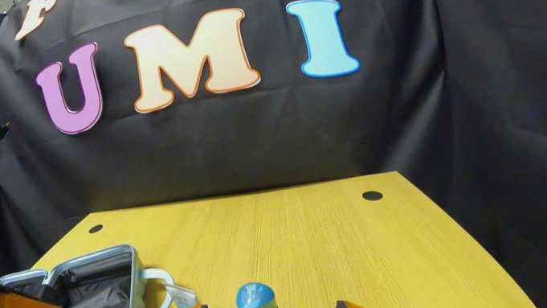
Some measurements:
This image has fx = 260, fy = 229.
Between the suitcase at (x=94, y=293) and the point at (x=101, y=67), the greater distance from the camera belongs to the point at (x=101, y=67).
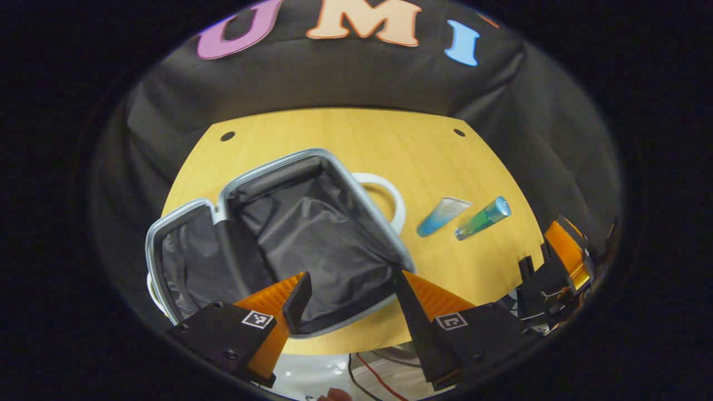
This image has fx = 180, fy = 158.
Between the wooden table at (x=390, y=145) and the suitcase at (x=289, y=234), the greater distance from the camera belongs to the wooden table.
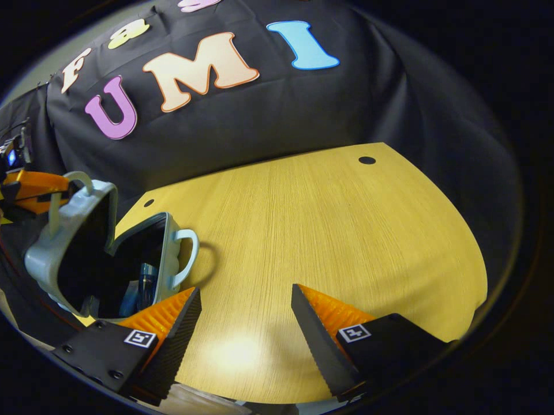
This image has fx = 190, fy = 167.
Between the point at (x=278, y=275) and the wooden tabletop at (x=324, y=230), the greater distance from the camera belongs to the wooden tabletop at (x=324, y=230).
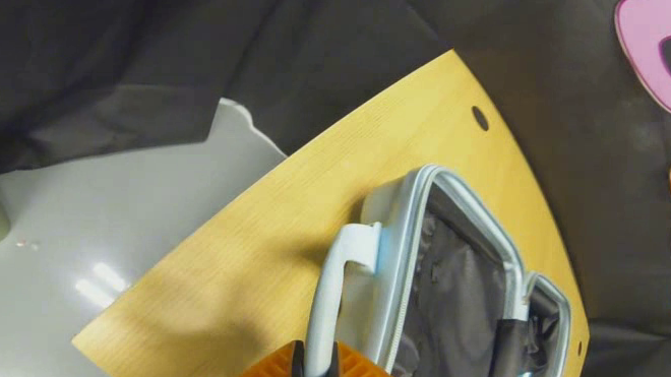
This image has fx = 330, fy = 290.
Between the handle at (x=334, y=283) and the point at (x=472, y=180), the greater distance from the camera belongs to the point at (x=472, y=180).
